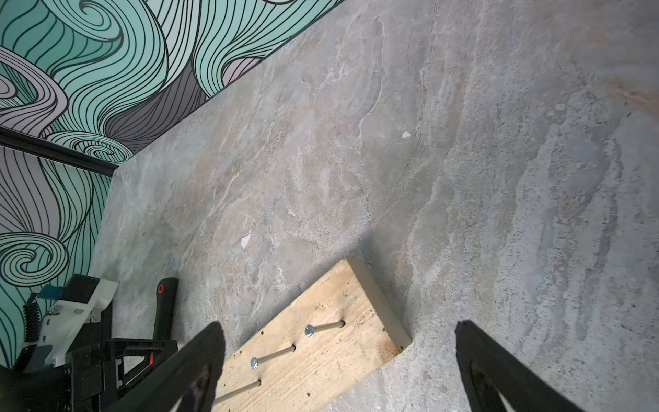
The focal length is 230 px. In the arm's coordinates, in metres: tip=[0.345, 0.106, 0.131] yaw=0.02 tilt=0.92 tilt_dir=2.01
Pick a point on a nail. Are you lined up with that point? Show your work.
Nail: pixel (310, 329)
Going straight down, the gripper lands at: (406, 315)
Error right in the picture ≈ -0.044 m
Error up in the picture ≈ -0.005 m
Picture right, in the arm's axes = (cos(yaw), sin(yaw)) = (cos(0.02), sin(0.02)) = (1.000, 0.020)
Picture up, in the arm's axes = (-sin(yaw), cos(yaw)) = (-0.020, 1.000)
Move = error right × picture right + error up × picture up = -0.044 × (1.000, 0.020) + (-0.005) × (-0.020, 1.000) = (-0.044, -0.006) m
Target = tip + move = (0.345, 0.106) + (-0.044, -0.006) = (0.301, 0.100) m
Length of the move = √((-0.044)² + (-0.006)²) = 0.044 m
Lined up (within 0.02 m)? 0.044 ≥ 0.02, so no
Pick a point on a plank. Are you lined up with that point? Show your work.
Plank: pixel (335, 358)
Going straight down, the gripper lands at: (406, 315)
Error right in the picture ≈ -0.051 m
Error up in the picture ≈ -0.029 m
Picture right, in the arm's axes = (cos(yaw), sin(yaw)) = (cos(0.02), sin(0.02)) = (1.000, 0.020)
Picture up, in the arm's axes = (-sin(yaw), cos(yaw)) = (-0.020, 1.000)
Move = error right × picture right + error up × picture up = -0.051 × (1.000, 0.020) + (-0.029) × (-0.020, 1.000) = (-0.050, -0.030) m
Target = tip + move = (0.345, 0.106) + (-0.050, -0.030) = (0.295, 0.076) m
Length of the move = √((-0.050)² + (-0.030)²) = 0.058 m
Lined up (within 0.02 m)? 0.058 ≥ 0.02, so no
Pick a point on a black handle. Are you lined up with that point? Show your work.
Black handle: pixel (165, 292)
Going straight down, the gripper lands at: (406, 315)
Error right in the picture ≈ -0.358 m
Error up in the picture ≈ 0.016 m
Picture right, in the arm's axes = (cos(yaw), sin(yaw)) = (cos(0.02), sin(0.02)) = (1.000, 0.020)
Picture up, in the arm's axes = (-sin(yaw), cos(yaw)) = (-0.020, 1.000)
Move = error right × picture right + error up × picture up = -0.358 × (1.000, 0.020) + 0.016 × (-0.020, 1.000) = (-0.358, 0.009) m
Target = tip + move = (0.345, 0.106) + (-0.358, 0.009) = (-0.013, 0.115) m
Length of the move = √((-0.358)² + 0.009²) = 0.358 m
Lined up (within 0.02 m)? 0.358 ≥ 0.02, so no
